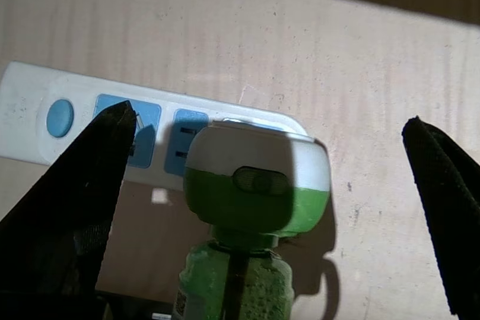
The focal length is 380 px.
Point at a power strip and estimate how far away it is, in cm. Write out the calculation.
Position in the image: (51, 100)
Edges: (137, 182), (155, 89)
Span in pixels = √((155 - 137)² + (182 - 89)²) = 95 px
Physical span ≈ 5.5 cm
Distance = focal length · physical span / span in pixels = 380 · 5.5 / 95 = 22.0 cm
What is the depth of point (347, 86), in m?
0.244
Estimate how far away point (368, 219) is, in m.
0.237
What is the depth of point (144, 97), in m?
0.223
